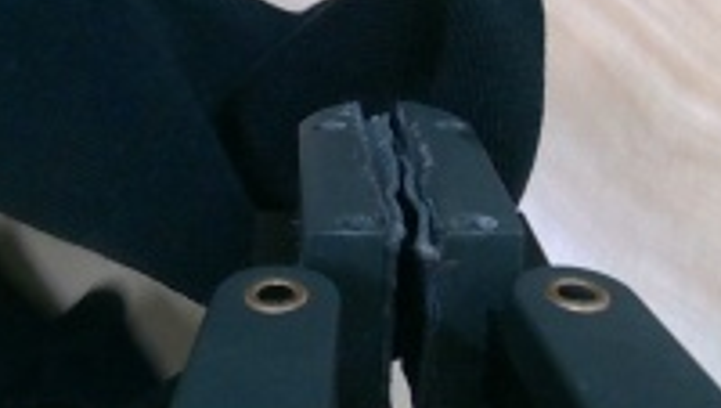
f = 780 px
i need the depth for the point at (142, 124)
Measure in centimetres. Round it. Roughly 12 centimetres.
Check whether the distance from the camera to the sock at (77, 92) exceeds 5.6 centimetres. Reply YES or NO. YES
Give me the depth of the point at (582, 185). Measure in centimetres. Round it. 18 centimetres or so.
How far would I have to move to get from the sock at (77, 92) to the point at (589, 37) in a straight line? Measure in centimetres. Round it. About 13 centimetres apart.
